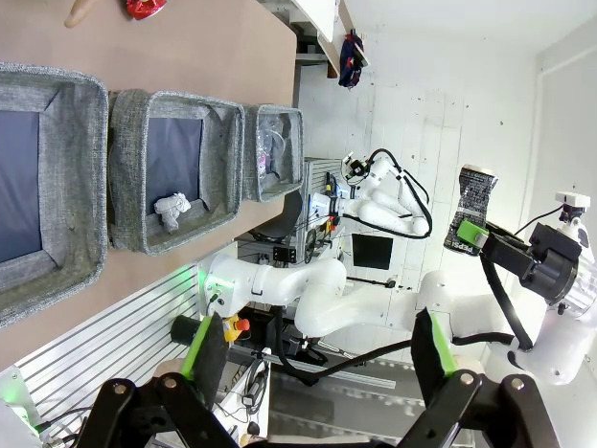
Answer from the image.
How far is the surface at column 248, row 414 from where the picture was taken? (Unit: cm) Round it. Tell me briefly. 117 centimeters.
What distance is the surface at column 394, row 269 from the camera at? (Unit: cm) Round it. Tell me briefly. It's roughly 368 centimeters from the lens.
The surface at column 443, row 216 is how far from the camera? (Unit: cm) Round it. Tell me briefly. It's roughly 338 centimeters from the lens.
How far away does the surface at column 298, row 152 sit from the point where this was shot? (Unit: cm) Round it. Tell me briefly. Looks like 98 centimeters.
Depth order question: does the surface at column 100, row 175 come after the surface at column 490, row 27 going away from the camera? no
Would the surface at column 82, row 252 be more than 70 centimeters from the camera in this shot? no
how far away is the surface at column 82, row 252 from the surface at column 248, row 414
(Unit: cm) Round it. Tell me briefly. About 106 centimeters.
